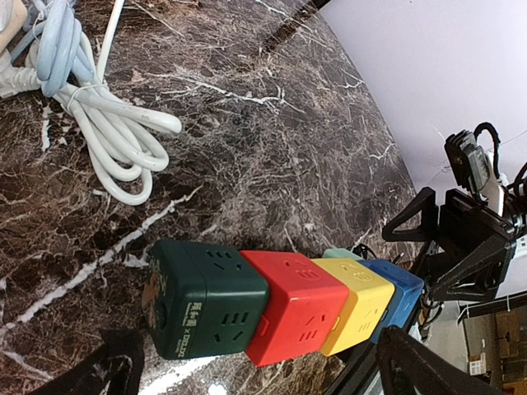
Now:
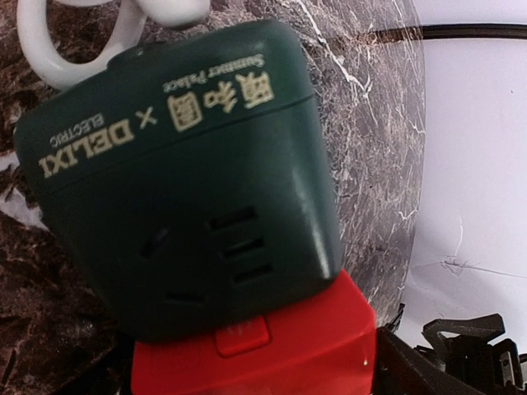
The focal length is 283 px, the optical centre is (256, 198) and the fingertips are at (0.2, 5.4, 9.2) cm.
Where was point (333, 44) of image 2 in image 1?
[238, 90]
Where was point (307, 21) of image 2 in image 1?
[213, 91]
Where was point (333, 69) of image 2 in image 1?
[247, 105]
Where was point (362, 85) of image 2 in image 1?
[275, 96]
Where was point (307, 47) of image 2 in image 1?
[222, 107]
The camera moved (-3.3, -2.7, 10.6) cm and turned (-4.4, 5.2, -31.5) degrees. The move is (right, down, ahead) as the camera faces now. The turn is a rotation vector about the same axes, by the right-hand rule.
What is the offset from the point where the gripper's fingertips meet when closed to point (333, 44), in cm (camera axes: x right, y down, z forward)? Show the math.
Same point in image 1: (238, 90)
Lens distortion: too large to triangulate
Depth by eye ≈ 19.3 cm
Right of the camera ≈ 6.0 cm
Down from the camera ≈ -12.0 cm
Offset = (right, down, depth) - fingertips = (6.0, -12.0, 19.3) - (0.2, 5.4, 9.2) = (5.8, -17.4, 10.1) cm
Between the fingers? no
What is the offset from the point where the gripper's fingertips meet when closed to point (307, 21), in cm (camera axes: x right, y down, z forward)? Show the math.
Same point in image 1: (213, 91)
Lens distortion: too large to triangulate
Depth by eye ≈ 16.5 cm
Right of the camera ≈ 3.5 cm
Down from the camera ≈ -12.1 cm
Offset = (right, down, depth) - fingertips = (3.5, -12.1, 16.5) - (0.2, 5.4, 9.2) = (3.3, -17.5, 7.3) cm
Between the fingers? no
